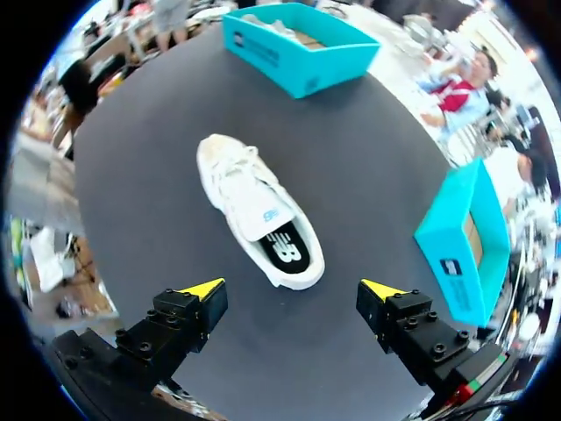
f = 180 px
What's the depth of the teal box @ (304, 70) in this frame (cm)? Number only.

28.6

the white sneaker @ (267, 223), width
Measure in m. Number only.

0.084

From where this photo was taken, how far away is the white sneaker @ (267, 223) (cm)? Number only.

21.6

